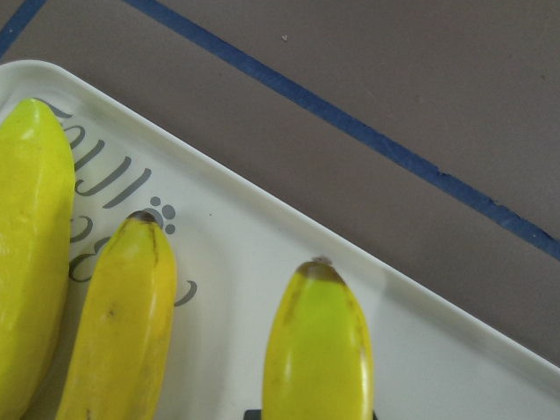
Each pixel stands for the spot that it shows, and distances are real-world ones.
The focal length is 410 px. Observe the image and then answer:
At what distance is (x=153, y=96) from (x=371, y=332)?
16.4 cm

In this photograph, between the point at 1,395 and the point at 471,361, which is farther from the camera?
the point at 471,361

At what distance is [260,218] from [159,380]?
86mm

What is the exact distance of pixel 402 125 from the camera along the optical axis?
218 mm

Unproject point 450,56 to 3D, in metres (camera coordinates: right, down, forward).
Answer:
(0.093, -0.084, 0.225)

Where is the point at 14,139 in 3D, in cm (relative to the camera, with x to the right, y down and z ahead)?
(-11.7, -3.1, 18.2)

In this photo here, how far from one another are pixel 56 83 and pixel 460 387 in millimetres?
251

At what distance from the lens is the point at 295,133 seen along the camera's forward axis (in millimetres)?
216

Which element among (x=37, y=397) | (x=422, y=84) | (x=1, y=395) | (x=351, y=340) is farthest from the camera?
(x=422, y=84)

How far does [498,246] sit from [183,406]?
0.173 m

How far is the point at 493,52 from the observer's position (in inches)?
8.89

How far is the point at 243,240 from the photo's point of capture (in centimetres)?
20.4

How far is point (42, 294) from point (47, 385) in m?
0.053

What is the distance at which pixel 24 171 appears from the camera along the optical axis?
0.586 ft

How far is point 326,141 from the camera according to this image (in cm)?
21.6

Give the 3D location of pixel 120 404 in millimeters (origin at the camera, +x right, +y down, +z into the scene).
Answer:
(-61, 74, 157)

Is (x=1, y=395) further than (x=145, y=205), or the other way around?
(x=145, y=205)

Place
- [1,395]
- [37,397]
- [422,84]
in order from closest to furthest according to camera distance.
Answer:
[1,395], [37,397], [422,84]

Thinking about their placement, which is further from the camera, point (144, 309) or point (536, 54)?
point (536, 54)

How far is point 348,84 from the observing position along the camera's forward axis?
22.1 cm

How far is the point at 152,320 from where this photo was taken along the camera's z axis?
165 millimetres

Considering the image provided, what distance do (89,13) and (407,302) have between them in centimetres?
22.7

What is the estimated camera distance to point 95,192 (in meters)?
0.208
